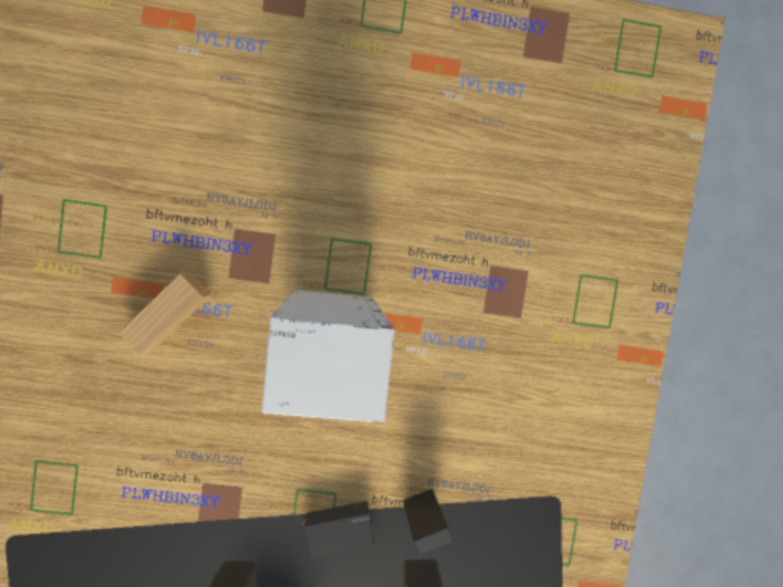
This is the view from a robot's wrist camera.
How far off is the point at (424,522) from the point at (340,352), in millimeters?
273mm
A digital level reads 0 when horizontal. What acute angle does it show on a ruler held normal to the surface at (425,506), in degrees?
0°
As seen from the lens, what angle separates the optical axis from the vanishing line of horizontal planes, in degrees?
83°
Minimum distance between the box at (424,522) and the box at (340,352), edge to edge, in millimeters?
155mm
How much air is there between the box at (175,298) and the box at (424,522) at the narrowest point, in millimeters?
288mm
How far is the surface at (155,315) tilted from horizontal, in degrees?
0°
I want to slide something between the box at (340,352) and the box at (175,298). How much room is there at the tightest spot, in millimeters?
82mm
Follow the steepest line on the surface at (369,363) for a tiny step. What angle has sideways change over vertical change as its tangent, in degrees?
90°
